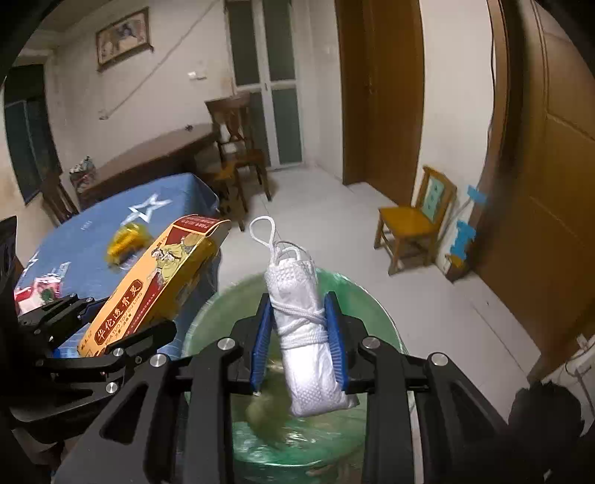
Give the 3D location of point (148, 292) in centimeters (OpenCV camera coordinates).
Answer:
(-10.1, 3.0, 12.4)

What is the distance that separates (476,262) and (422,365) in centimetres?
139.2

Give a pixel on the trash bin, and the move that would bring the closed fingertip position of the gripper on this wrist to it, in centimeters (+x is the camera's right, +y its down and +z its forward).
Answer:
(364, 298), offset (7.3, 2.4, 12.6)

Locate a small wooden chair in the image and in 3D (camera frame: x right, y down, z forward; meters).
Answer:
(413, 223), at (0.568, -0.115, 1.063)

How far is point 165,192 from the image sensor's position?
523mm

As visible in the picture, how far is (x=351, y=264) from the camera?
1.257m

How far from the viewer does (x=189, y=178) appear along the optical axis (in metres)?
0.577

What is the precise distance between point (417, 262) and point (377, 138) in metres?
1.062

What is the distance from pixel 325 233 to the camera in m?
1.505

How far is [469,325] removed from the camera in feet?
2.758

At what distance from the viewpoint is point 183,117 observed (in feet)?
5.482

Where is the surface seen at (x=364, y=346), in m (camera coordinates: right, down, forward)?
(0.022, 0.035, 0.074)

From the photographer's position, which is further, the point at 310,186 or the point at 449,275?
the point at 310,186

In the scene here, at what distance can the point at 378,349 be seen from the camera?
0.072m

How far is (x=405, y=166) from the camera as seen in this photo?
1448 mm

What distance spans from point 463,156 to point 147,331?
3.816 ft

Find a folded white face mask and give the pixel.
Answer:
(309, 335)

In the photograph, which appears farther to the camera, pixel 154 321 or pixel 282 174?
pixel 282 174

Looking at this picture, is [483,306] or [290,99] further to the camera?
[290,99]

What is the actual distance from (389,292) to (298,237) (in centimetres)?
68.7
